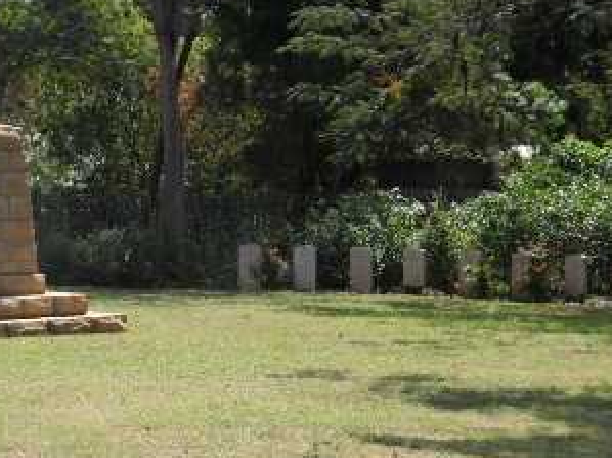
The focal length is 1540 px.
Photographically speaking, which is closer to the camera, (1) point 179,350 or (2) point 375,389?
(2) point 375,389

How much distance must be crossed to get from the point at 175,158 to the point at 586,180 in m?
7.96

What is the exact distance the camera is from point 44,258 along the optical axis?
28.6 m

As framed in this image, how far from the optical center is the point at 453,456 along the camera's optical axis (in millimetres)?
9810

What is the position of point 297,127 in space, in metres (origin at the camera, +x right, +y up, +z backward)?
(-0.18, 2.18, -33.45)

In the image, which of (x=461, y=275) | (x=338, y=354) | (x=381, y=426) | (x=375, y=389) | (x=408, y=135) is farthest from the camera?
(x=408, y=135)

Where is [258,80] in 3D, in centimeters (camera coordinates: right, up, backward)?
(-102, 320, -3340)

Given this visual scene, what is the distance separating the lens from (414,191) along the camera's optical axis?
102 feet

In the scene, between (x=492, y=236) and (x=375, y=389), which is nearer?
(x=375, y=389)

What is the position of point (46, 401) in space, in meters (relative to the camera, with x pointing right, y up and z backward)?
(-2.01, -1.34, -11.78)

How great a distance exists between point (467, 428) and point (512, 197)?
15.1 m

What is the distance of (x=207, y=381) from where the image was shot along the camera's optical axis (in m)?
13.3

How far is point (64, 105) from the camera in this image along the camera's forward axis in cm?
3753

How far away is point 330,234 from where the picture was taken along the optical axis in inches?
1099

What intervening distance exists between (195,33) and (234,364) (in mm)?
19155

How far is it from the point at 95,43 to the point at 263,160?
4.57m

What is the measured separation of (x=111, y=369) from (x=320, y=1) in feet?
53.3

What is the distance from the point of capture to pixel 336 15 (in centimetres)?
2308

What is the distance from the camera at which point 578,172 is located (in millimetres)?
27968

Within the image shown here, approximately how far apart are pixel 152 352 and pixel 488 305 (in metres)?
8.80

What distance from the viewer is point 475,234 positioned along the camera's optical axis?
84.8 ft

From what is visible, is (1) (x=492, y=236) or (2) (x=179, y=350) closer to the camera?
(2) (x=179, y=350)

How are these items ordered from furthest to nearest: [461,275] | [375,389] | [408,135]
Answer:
1. [408,135]
2. [461,275]
3. [375,389]
